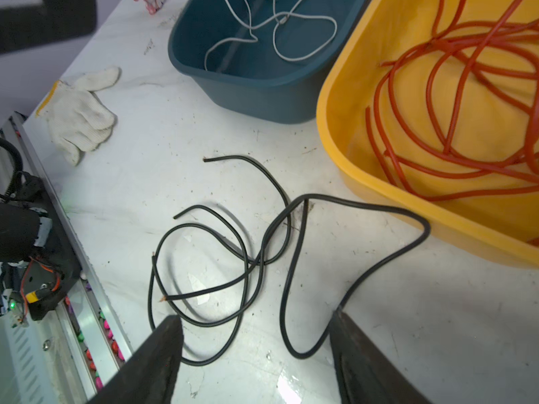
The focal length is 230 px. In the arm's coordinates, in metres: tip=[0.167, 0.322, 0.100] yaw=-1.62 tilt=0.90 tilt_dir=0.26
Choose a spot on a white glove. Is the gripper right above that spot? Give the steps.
White glove: at (81, 121)
Where the gripper would land: (292, 309)
Error right in the image ≈ -0.281 m
Error up in the image ≈ 0.222 m
Image right, in the arm's axes = (cos(yaw), sin(yaw)) = (cos(-1.62), sin(-1.62)) = (-0.049, -0.999)
Image up, in the arm's axes = (-sin(yaw), cos(yaw)) = (0.999, -0.049)
Move = error right × image right + error up × image up = -0.281 × (-0.049, -0.999) + 0.222 × (0.999, -0.049) = (0.236, 0.270) m
Target = tip + move = (0.167, 0.322) + (0.236, 0.270) = (0.403, 0.592) m
Length of the move = √(0.236² + 0.270²) = 0.359 m
Lined up (within 0.02 m)? 0.359 ≥ 0.02, so no
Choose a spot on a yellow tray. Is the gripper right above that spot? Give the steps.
Yellow tray: at (510, 222)
Where the gripper would land: (292, 309)
Error right in the image ≈ 0.137 m
Error up in the image ≈ 0.047 m
Image right, in the arm's axes = (cos(yaw), sin(yaw)) = (cos(-1.62), sin(-1.62)) = (-0.049, -0.999)
Image up, in the arm's axes = (-sin(yaw), cos(yaw)) = (0.999, -0.049)
Move = error right × image right + error up × image up = 0.137 × (-0.049, -0.999) + 0.047 × (0.999, -0.049) = (0.040, -0.139) m
Target = tip + move = (0.167, 0.322) + (0.040, -0.139) = (0.207, 0.183) m
Length of the move = √(0.040² + (-0.139)²) = 0.145 m
Lined up (within 0.02 m)? 0.145 ≥ 0.02, so no
